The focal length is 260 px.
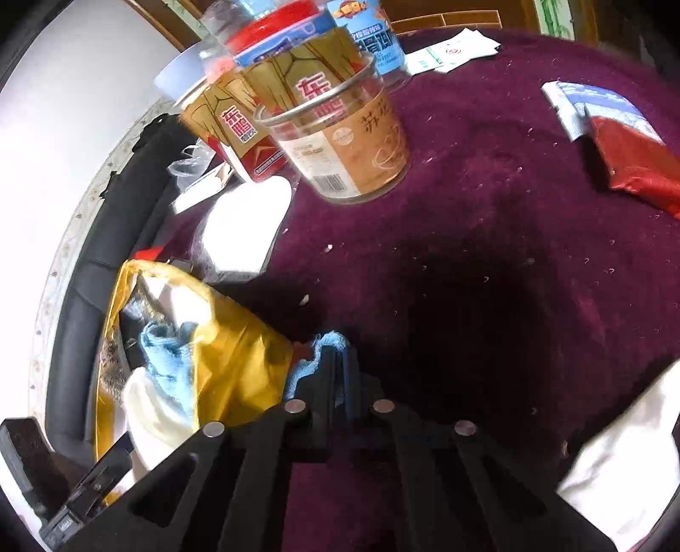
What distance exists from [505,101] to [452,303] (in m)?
0.192

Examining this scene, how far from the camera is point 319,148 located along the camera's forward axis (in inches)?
5.10

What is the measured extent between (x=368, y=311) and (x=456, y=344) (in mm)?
47

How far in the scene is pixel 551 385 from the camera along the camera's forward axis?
0.251 ft

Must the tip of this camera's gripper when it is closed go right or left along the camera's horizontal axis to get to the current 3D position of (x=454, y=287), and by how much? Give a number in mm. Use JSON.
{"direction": "right", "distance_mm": 54}

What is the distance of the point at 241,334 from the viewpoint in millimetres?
99

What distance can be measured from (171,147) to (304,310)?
4.067 feet

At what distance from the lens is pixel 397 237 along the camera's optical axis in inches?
5.62

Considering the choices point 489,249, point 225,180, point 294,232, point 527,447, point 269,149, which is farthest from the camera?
point 225,180

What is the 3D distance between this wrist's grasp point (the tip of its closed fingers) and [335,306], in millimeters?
28

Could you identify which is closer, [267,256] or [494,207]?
[494,207]

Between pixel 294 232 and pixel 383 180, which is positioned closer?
pixel 383 180

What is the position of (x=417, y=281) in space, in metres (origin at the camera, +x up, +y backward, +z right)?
(0.002, -0.126, 0.039)

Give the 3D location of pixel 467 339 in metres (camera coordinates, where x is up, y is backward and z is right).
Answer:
(-0.024, -0.104, 0.057)

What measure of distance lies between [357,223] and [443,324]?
8.2cm

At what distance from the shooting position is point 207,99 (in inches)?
6.35

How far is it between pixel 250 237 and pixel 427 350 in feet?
0.528

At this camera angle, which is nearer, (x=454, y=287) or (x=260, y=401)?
(x=260, y=401)

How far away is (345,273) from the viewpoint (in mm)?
148

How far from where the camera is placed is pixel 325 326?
5.49 inches

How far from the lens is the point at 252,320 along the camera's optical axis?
0.359 feet

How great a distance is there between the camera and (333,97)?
4.14 inches

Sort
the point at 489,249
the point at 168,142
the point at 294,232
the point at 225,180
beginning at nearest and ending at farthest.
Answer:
the point at 489,249 < the point at 294,232 < the point at 225,180 < the point at 168,142

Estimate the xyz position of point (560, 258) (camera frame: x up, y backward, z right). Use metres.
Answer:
(0.014, -0.094, 0.110)

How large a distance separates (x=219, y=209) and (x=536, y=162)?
11.23 inches

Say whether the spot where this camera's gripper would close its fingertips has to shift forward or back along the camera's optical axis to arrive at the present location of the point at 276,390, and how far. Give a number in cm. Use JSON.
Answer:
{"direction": "back", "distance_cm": 3.2}

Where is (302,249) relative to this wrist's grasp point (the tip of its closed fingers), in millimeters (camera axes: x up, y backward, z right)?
(61, -43, -25)
